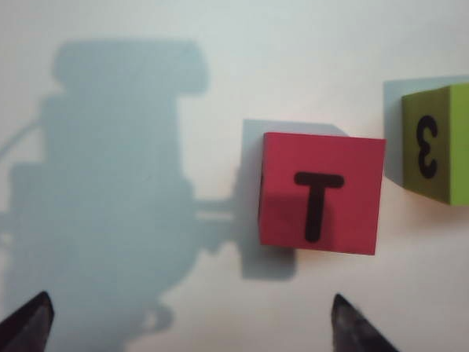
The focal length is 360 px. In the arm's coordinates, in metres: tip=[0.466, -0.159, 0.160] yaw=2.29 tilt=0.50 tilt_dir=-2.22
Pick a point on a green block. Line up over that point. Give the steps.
Green block: pixel (434, 114)
Going straight down, the gripper lands at: (230, 226)
Gap right in the picture ≈ 0.094 m
Gap up in the picture ≈ 0.062 m
Picture right, in the arm's axes = (cos(yaw), sin(yaw)) = (cos(2.29), sin(2.29)) = (-0.659, 0.752)
Picture up, in the arm's axes = (-sin(yaw), cos(yaw)) = (-0.752, -0.659)
Move = gap right · picture right + gap up · picture up = 0.094 · (-0.659, 0.752) + 0.062 · (-0.752, -0.659) = (-0.109, 0.030) m
Target = tip + move = (0.466, -0.159) + (-0.109, 0.030) = (0.357, -0.129) m
Distance to move = √((-0.109)² + 0.030²) = 0.113 m
Lined up before the move (within 0.02 m)? 0.113 ≥ 0.02, so no
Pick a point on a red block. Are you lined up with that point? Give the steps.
Red block: pixel (321, 181)
Going straight down, the gripper lands at: (230, 226)
Gap right in the picture ≈ 0.043 m
Gap up in the picture ≈ 0.031 m
Picture right, in the arm's axes = (cos(yaw), sin(yaw)) = (cos(2.29), sin(2.29)) = (-0.659, 0.752)
Picture up, in the arm's axes = (-sin(yaw), cos(yaw)) = (-0.752, -0.659)
Move = gap right · picture right + gap up · picture up = 0.043 · (-0.659, 0.752) + 0.031 · (-0.752, -0.659) = (-0.052, 0.012) m
Target = tip + move = (0.466, -0.159) + (-0.052, 0.012) = (0.414, -0.147) m
Distance to move = √((-0.052)² + 0.012²) = 0.053 m
Lined up (within 0.02 m)? 0.053 ≥ 0.02, so no
